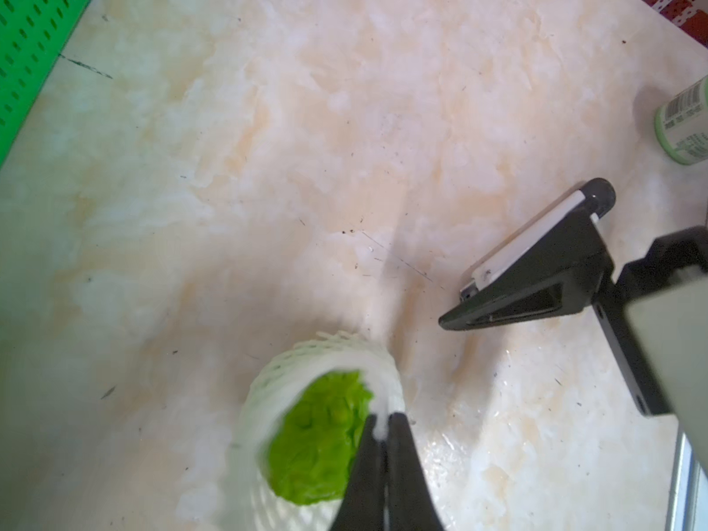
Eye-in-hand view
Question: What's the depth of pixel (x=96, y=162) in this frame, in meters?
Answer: approx. 0.190 m

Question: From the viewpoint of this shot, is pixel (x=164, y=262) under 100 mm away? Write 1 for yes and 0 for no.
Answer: 0

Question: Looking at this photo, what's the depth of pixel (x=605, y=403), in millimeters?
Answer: approx. 203 mm

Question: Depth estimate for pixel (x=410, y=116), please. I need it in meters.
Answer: approx. 0.222 m

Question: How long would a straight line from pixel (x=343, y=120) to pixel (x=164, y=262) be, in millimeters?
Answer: approx. 143 mm

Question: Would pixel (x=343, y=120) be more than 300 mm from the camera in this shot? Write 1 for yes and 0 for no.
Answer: 0

